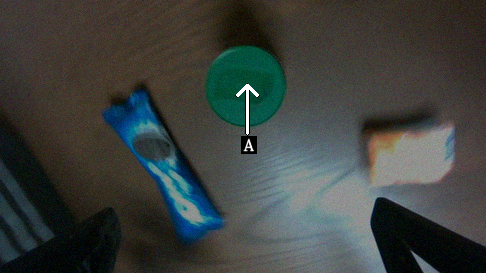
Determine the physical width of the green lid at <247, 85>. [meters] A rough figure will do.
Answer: Roughly 0.06 m.
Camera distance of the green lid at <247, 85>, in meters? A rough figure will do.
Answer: Roughly 0.20 m.
